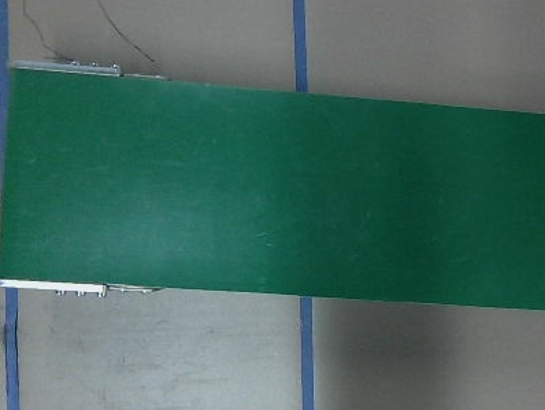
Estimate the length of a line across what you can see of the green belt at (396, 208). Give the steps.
Physical size ≈ 14.6 cm
Edge pixels: (392, 299), (401, 103)
Size in the image = √((401 - 392)² + (299 - 103)²) = 196 px
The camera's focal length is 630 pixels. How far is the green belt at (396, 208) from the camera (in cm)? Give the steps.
Depth = focal length · physical size / size in the image = 630 · 14.6 / 196 = 46.9 cm
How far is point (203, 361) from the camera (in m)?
0.533
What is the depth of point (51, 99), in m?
0.452
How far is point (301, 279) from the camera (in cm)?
46.6
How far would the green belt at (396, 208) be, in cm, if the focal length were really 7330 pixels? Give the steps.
Depth = focal length · physical size / size in the image = 7330 · 14.6 / 196 = 546.0 cm
